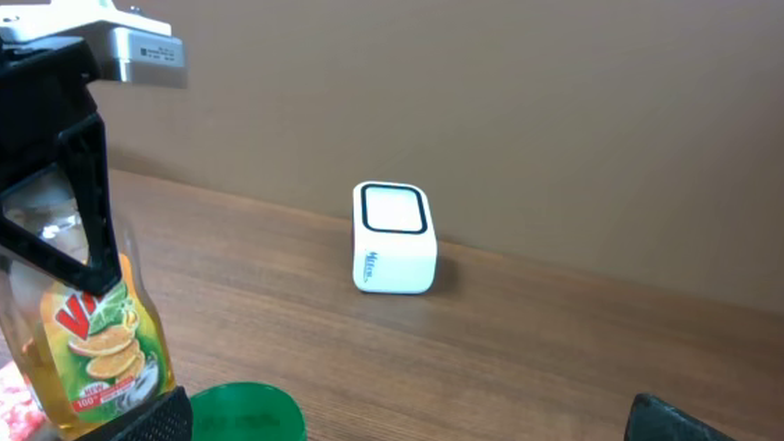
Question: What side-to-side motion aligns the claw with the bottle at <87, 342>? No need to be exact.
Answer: 6 inches left

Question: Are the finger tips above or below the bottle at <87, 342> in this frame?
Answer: below

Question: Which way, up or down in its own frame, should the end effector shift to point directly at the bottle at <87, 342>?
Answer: down

